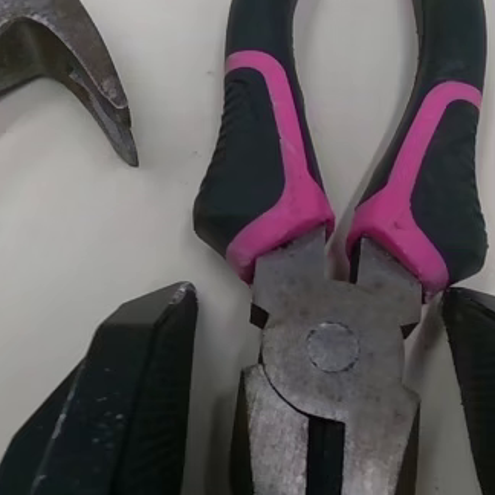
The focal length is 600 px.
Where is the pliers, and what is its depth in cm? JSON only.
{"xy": [321, 346], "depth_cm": 8.5}
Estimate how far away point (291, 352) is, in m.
0.09
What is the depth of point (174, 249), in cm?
10.6
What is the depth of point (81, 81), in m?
0.11
